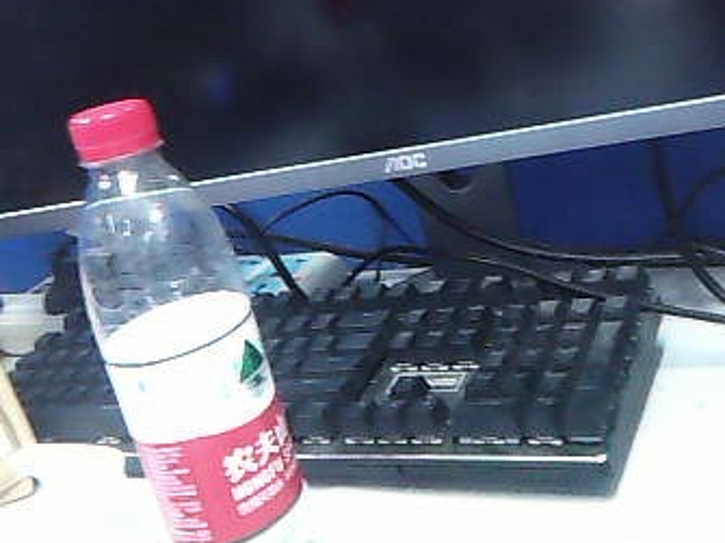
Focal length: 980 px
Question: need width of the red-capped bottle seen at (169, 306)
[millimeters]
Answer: Best guess: 60 millimeters.

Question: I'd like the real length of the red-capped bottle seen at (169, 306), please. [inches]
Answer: Roughly 7.5 inches.

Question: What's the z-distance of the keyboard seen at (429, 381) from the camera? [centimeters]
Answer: I'd estimate 51.3 centimeters.

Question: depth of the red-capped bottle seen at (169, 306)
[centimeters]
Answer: About 39.6 centimeters from the camera.

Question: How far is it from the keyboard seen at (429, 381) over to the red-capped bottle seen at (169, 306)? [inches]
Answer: They're about 6.5 inches apart.

